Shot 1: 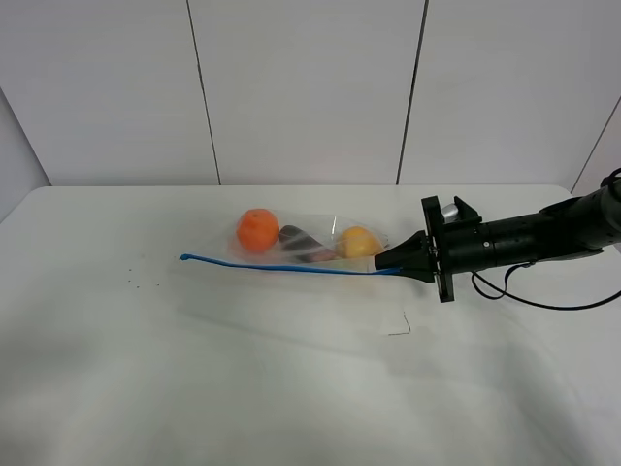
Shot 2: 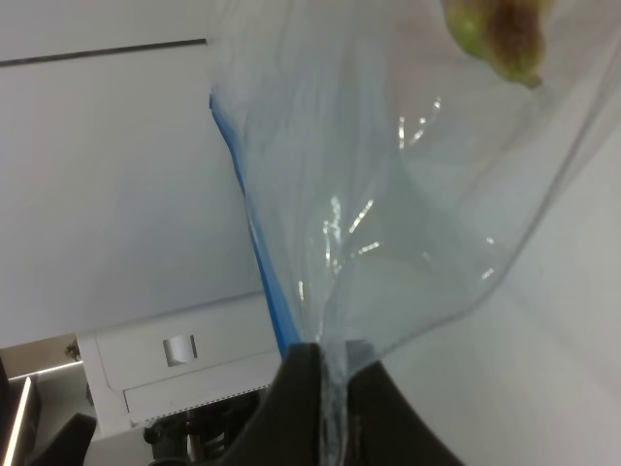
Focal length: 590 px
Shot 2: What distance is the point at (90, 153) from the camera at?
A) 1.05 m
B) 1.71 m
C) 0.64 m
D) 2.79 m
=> C)
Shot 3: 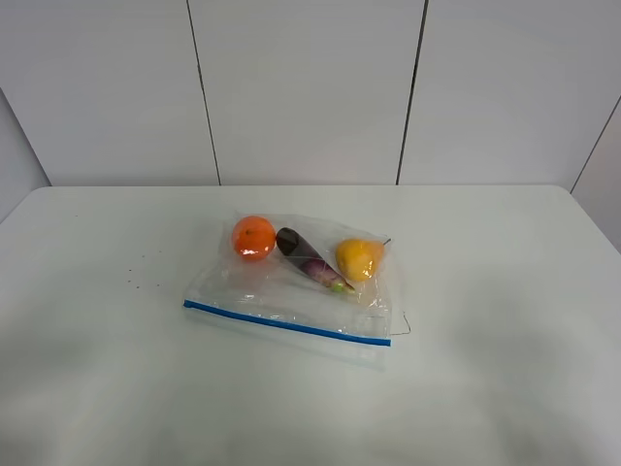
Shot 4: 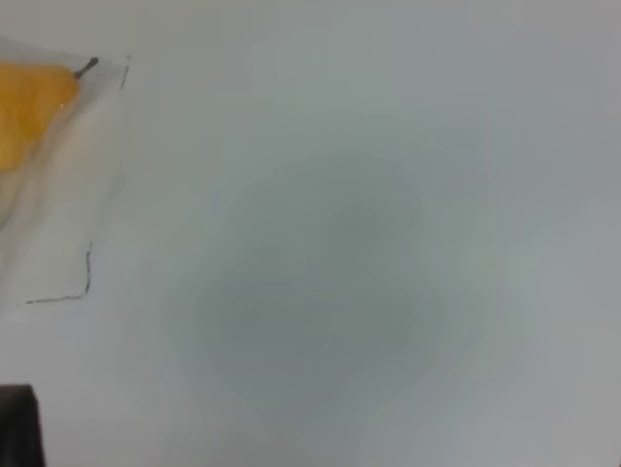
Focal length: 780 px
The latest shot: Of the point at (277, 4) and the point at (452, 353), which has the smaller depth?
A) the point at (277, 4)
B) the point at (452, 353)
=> B)
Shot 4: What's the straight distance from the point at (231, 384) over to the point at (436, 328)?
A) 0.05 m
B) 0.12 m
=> B)
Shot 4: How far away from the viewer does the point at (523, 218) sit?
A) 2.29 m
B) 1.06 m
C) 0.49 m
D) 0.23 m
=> C)
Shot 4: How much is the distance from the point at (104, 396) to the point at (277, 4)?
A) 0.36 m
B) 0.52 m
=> A)
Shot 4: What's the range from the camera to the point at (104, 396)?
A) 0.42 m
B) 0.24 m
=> A)
